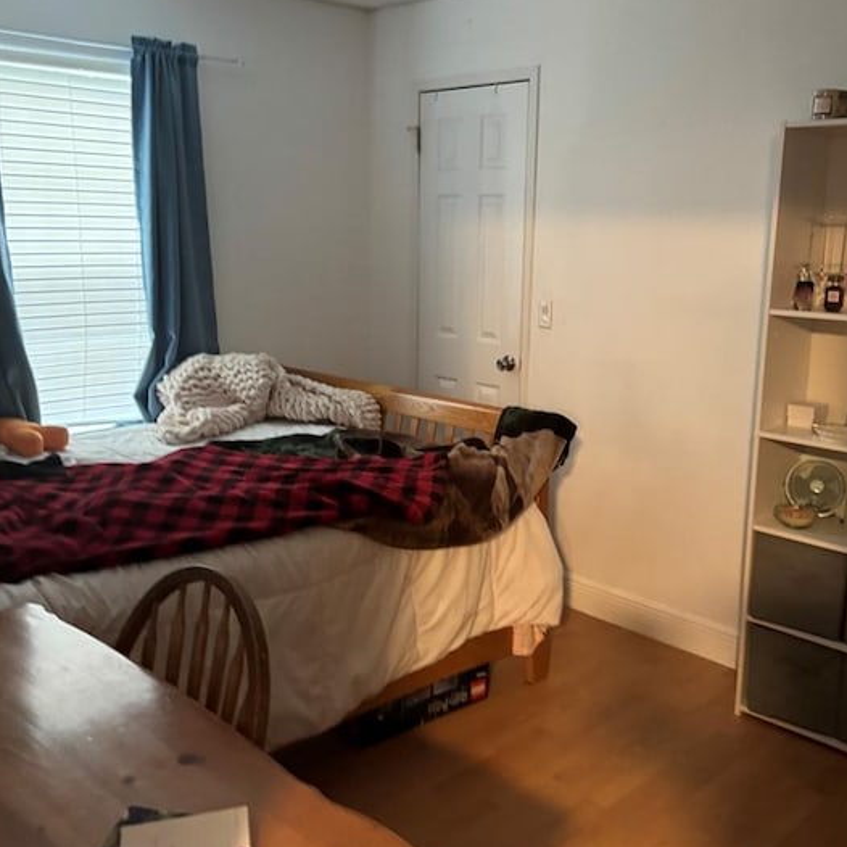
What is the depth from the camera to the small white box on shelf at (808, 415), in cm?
294.3
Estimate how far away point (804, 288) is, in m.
2.869
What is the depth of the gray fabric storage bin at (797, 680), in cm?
287.3
